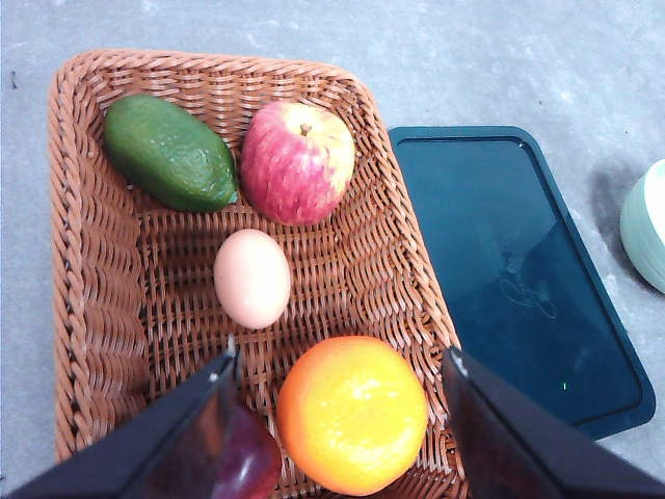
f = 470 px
(1) Of the point at column 394, row 34 and the point at column 493, row 385, which sits deeper in the scene?
Solution: the point at column 394, row 34
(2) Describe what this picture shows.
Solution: A gripper reaches over a brown woven basket holding an egg, several fruit-like items in green, red, orange and dark red, with a dark teal tray beside it on a grey surface.
(3) For this image, is the camera closer to the point at column 187, row 19 or not, when compared with the egg located at column 251, row 277? Return a boolean.
Solution: false
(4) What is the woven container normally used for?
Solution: Holding or carrying items
